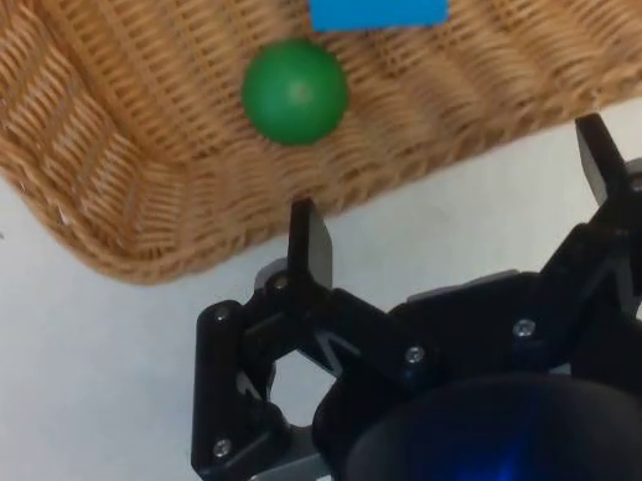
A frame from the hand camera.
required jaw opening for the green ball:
4 centimetres.
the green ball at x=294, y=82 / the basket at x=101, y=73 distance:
10 centimetres.
